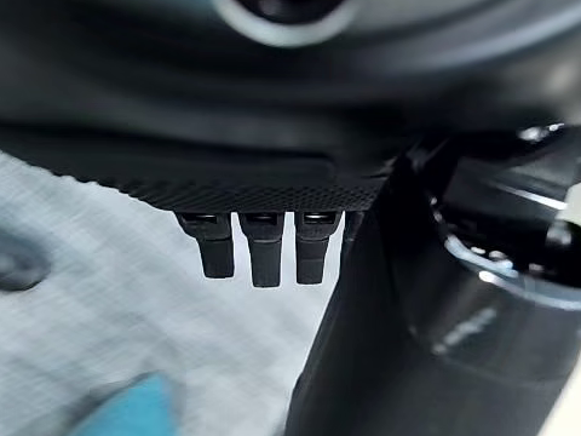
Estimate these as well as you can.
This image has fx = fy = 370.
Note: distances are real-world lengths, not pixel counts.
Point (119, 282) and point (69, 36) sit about 0.591m from each other.
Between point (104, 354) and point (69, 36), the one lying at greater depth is point (104, 354).
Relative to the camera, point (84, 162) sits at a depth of 0.075m.
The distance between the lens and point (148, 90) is 0.063m.
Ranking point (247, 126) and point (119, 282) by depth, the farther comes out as point (119, 282).
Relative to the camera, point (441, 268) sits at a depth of 0.061m.
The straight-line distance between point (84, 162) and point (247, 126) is 0.035m.
